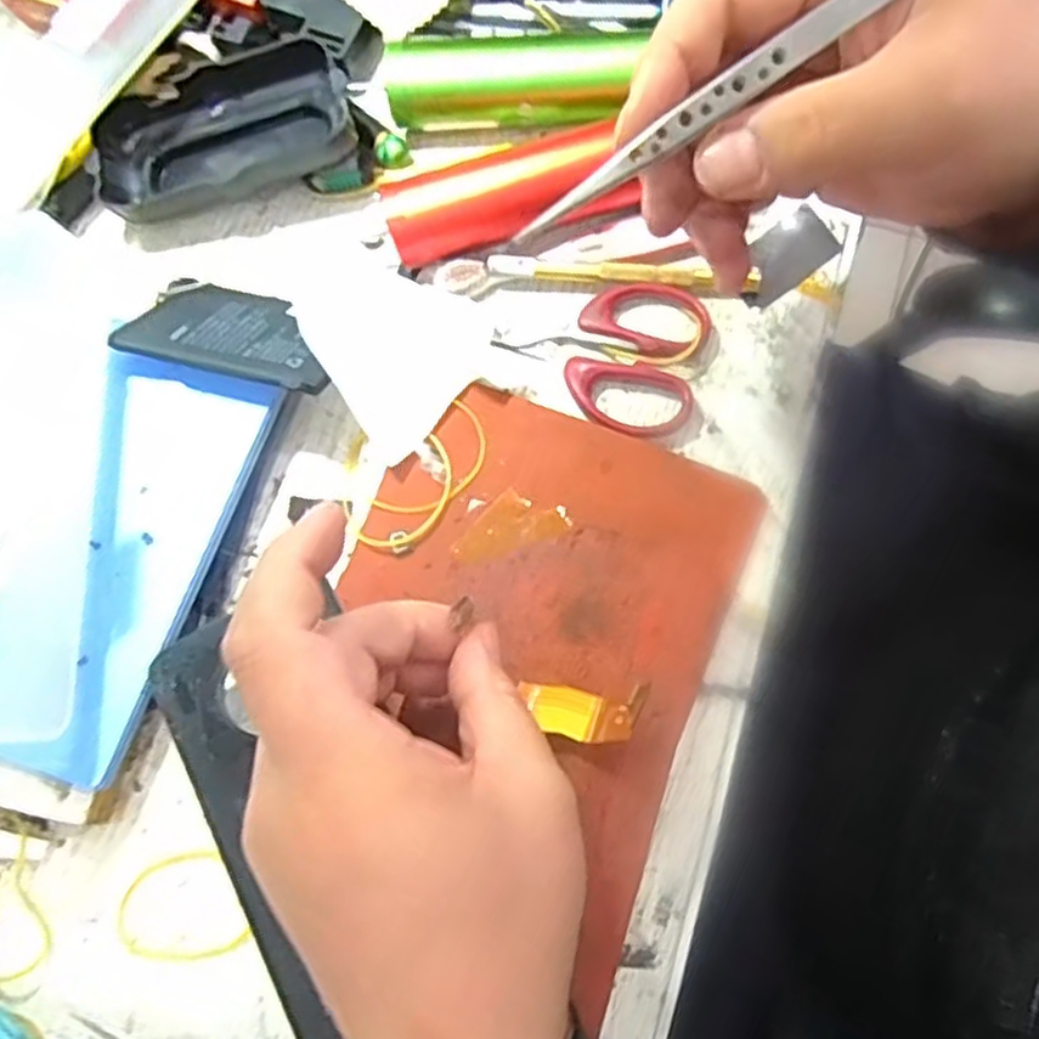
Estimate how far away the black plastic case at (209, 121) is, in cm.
35.6
